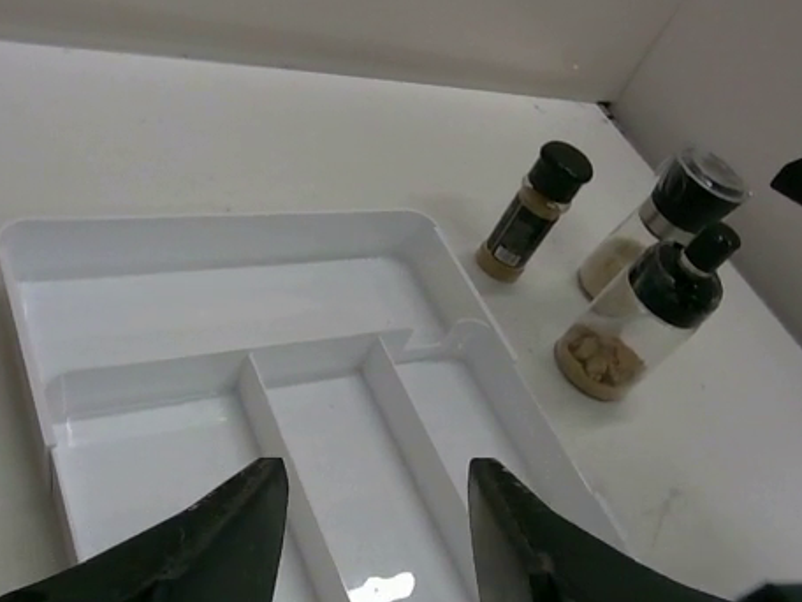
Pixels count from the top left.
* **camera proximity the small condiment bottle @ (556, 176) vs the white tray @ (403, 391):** the white tray
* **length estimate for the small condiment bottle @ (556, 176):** 10.8 centimeters
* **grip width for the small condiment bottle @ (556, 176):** 3.6 centimeters
